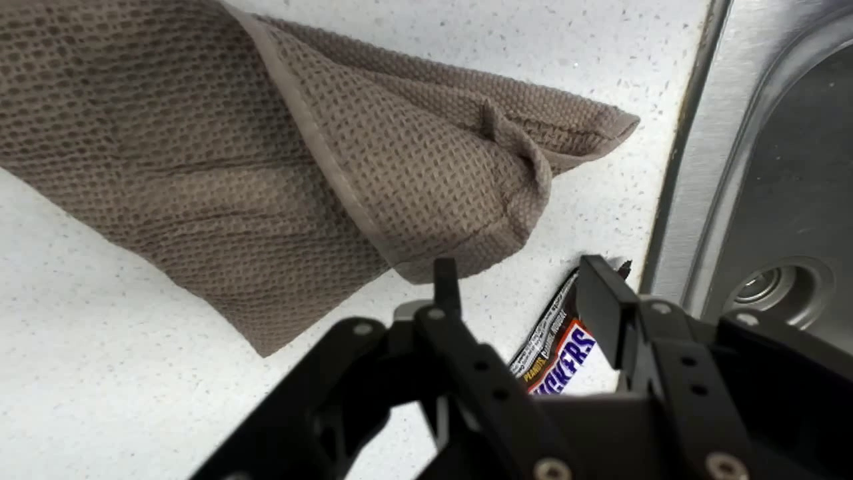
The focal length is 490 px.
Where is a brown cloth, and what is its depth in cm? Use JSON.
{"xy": [280, 153], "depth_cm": 21.9}
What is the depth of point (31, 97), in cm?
18.9
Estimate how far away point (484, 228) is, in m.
0.214
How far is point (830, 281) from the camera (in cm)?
47.6
